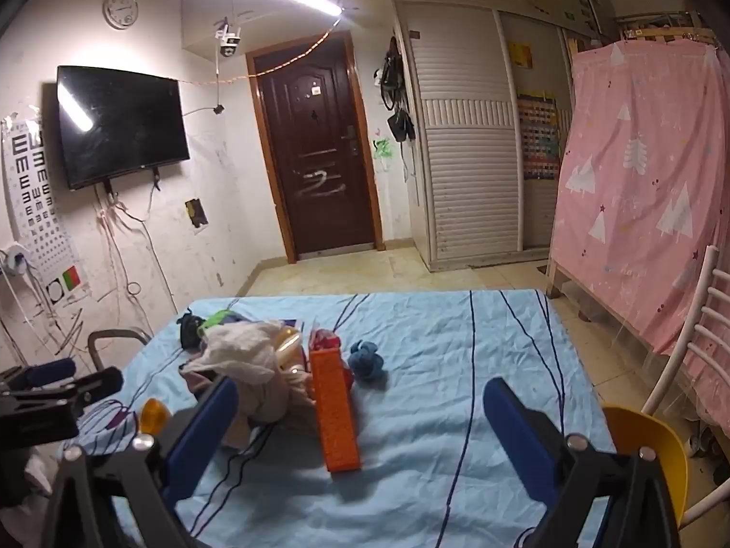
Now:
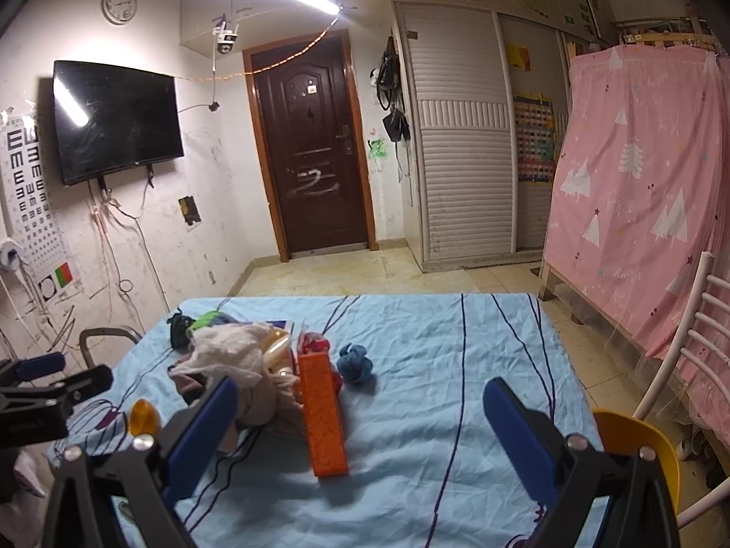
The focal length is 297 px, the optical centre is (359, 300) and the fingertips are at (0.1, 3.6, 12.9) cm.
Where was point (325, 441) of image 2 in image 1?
[337, 437]
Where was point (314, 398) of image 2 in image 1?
[326, 394]
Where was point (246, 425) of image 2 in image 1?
[258, 422]
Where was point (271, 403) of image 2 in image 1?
[283, 399]
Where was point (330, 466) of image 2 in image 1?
[343, 461]
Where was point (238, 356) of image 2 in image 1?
[251, 352]
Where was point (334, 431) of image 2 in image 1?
[346, 427]
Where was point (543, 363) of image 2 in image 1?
[551, 357]
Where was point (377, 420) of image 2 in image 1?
[389, 415]
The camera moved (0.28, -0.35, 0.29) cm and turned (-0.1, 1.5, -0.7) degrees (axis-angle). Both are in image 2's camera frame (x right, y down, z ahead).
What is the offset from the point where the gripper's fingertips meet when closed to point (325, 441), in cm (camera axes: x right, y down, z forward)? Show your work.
Match in image 1: (337, 437)
Lens distortion: small
Corrected for the turn = (337, 437) rotated by (0.1, -1.5, 0.7) degrees = (328, 436)
Disparity in y = 436 - 441 = -5 px, too small to triangulate
Estimated depth ≈ 18.6 cm
Right of the camera ≈ -2.4 cm
Down from the camera ≈ 9.7 cm
Offset = (right, down, depth) - fingertips = (-2.4, 9.7, 18.6) - (0.1, 3.6, 12.9) = (-2.5, 6.1, 5.7) cm
Between the fingers? no
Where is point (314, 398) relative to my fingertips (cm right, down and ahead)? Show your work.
Match in image 1: (326, 394)
Lens distortion: small
Corrected for the turn = (326, 394) rotated by (0.1, -1.5, 0.7) degrees = (317, 393)
Disparity in y = 393 - 398 = -5 px, too small to triangulate
Estimated depth ≈ 20.2 cm
Right of the camera ≈ -3.3 cm
Down from the camera ≈ 7.0 cm
Offset = (right, down, depth) - fingertips = (-3.3, 7.0, 20.2) - (0.1, 3.6, 12.9) = (-3.4, 3.4, 7.3) cm
Between the fingers? no
